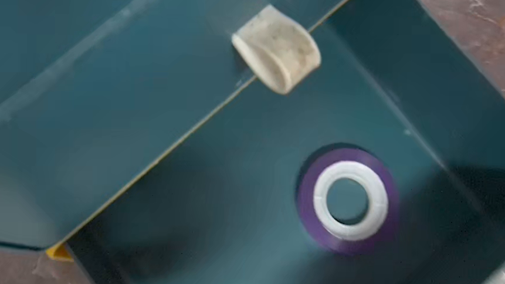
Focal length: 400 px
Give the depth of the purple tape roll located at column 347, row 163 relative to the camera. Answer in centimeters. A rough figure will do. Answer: 22 centimeters
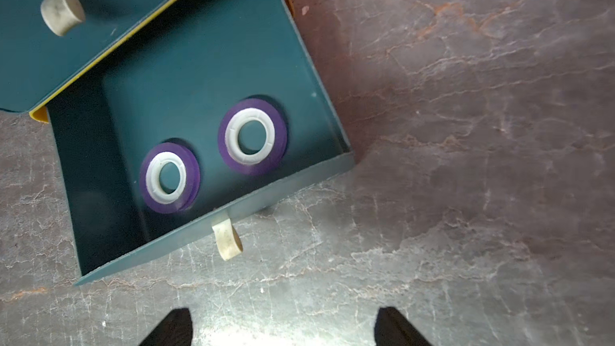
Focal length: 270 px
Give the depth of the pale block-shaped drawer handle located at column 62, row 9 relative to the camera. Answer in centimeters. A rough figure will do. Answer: 11 centimeters
